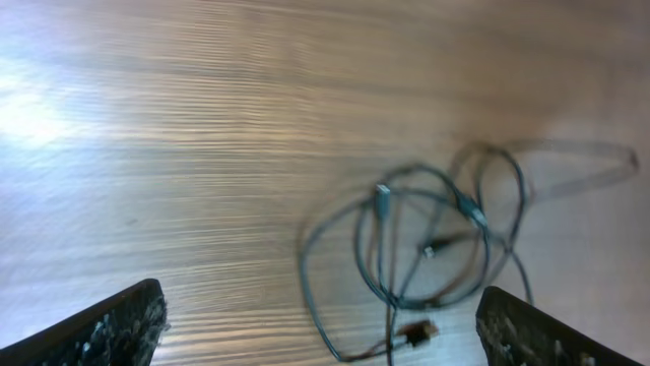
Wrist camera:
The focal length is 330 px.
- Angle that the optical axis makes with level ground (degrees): 72 deg
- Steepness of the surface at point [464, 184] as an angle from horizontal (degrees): 1 deg
